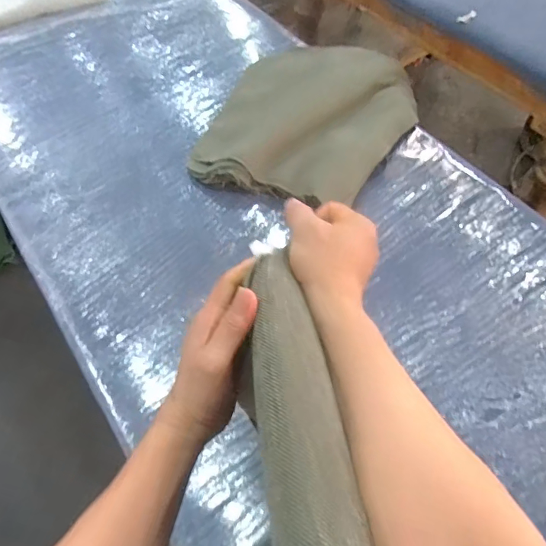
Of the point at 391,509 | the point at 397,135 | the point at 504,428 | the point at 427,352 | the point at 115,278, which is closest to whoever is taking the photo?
the point at 391,509

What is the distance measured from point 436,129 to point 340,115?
1.008 metres

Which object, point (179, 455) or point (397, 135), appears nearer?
point (179, 455)

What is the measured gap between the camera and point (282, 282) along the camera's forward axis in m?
0.393

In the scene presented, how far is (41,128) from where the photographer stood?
1.158 m

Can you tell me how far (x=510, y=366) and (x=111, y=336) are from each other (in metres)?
0.690

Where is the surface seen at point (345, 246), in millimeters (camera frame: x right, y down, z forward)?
(64, -23, 414)

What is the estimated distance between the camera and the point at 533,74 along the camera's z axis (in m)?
1.032

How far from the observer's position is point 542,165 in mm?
1213

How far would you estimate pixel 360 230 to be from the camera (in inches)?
16.99

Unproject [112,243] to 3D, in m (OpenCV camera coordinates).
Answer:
(-0.330, -0.060, 0.957)

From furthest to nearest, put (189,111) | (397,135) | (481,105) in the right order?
(481,105) > (189,111) > (397,135)

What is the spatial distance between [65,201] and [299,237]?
781 millimetres

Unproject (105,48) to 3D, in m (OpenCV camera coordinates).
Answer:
(-0.468, -0.626, 1.302)

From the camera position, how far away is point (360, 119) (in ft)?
3.442

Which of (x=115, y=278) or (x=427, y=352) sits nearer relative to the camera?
(x=427, y=352)

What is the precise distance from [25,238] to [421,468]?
93.2 cm

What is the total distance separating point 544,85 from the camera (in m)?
1.027

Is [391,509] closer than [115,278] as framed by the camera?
Yes

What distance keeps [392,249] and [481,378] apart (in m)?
0.284

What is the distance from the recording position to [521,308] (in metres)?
0.830

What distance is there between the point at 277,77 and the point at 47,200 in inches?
23.88

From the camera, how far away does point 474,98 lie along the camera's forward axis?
2.034 m
